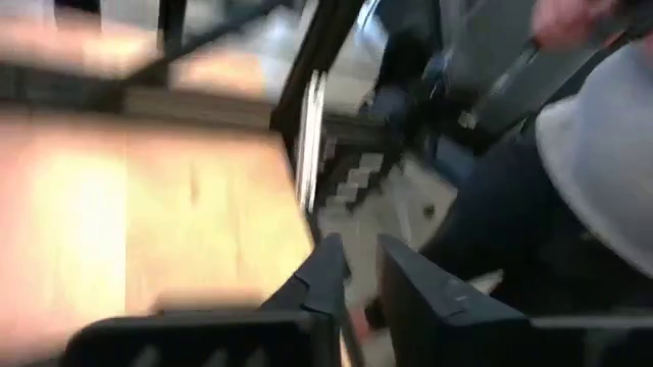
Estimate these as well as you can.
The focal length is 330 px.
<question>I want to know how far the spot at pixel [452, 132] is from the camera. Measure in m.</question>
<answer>1.225 metres</answer>
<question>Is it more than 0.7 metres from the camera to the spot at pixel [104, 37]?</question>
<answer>No</answer>
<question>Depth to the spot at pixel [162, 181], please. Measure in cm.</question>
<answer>31.4 centimetres</answer>
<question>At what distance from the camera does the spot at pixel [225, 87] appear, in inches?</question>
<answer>16.3 inches</answer>
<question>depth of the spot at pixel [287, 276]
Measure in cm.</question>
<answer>31.6 centimetres</answer>
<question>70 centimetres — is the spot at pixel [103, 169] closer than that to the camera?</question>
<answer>Yes</answer>
